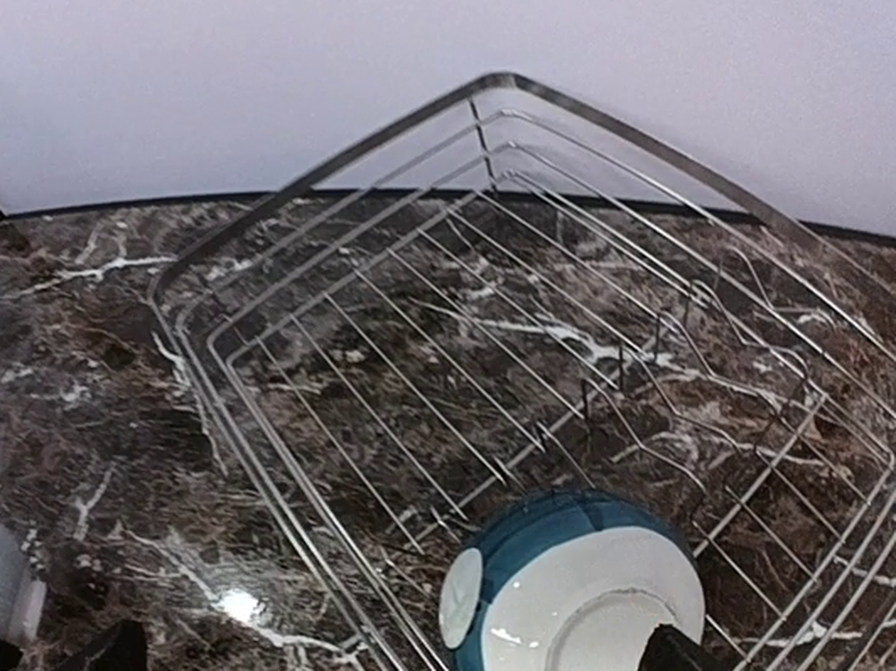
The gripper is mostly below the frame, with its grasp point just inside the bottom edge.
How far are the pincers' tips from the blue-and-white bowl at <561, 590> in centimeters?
11.2
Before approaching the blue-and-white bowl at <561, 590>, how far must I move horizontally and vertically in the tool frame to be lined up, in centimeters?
5.8 to the right and 6.1 down
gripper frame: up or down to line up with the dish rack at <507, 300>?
down
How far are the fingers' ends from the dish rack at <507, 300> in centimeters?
34.8
